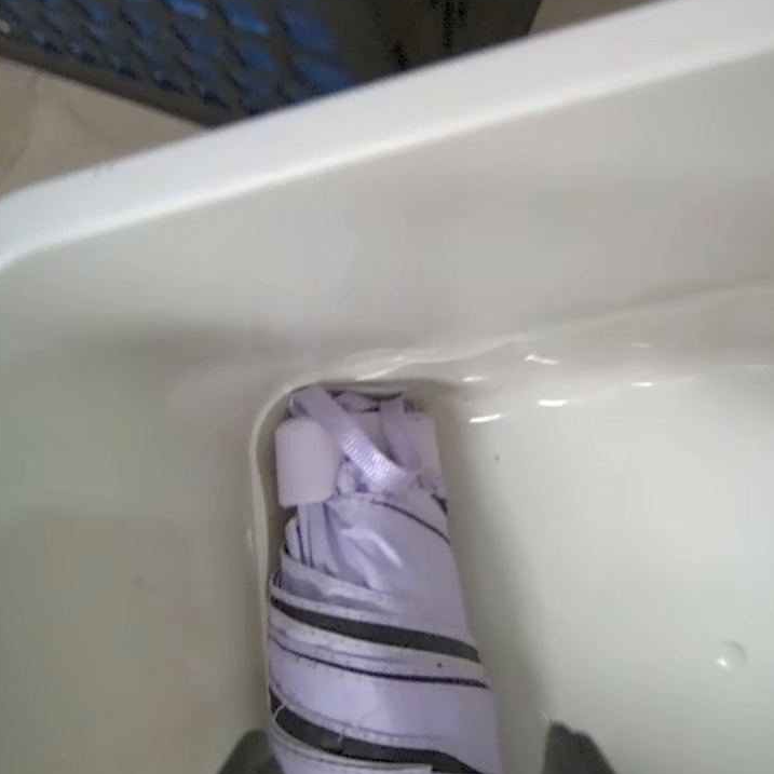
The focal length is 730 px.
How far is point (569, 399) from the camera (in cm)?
23.3
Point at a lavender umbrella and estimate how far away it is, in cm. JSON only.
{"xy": [377, 605], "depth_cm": 19.6}
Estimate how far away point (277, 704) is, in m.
0.202
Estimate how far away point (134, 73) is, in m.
0.276
